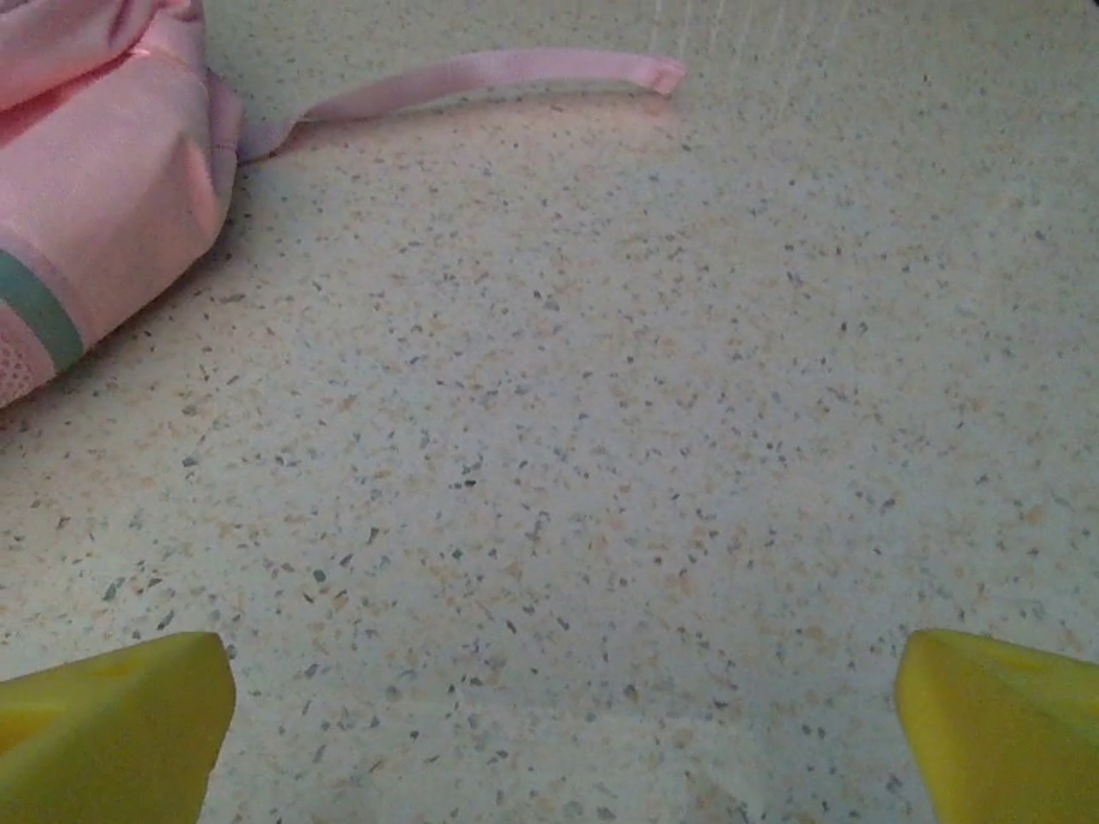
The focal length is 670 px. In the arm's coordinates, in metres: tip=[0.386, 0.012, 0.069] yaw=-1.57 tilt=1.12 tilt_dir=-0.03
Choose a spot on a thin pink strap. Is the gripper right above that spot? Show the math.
Thin pink strap: at (483, 78)
Where the gripper would land: (544, 757)
Offset right in the picture ≈ -0.028 m
Offset up in the picture ≈ 0.266 m
Picture right, in the arm's axes = (cos(yaw), sin(yaw)) = (cos(-1.57), sin(-1.57)) = (0.001, -1.000)
Picture up, in the arm's axes = (-sin(yaw), cos(yaw)) = (1.000, 0.001)
Move = offset right × picture right + offset up × picture up = -0.028 × (0.001, -1.000) + 0.266 × (1.000, 0.001) = (0.266, 0.028) m
Goal = tip + move = (0.386, 0.012) + (0.266, 0.028) = (0.652, 0.040) m
Length of the move = √(0.266² + 0.028²) = 0.267 m
Lined up (within 0.02 m)? 0.267 ≥ 0.02, so no
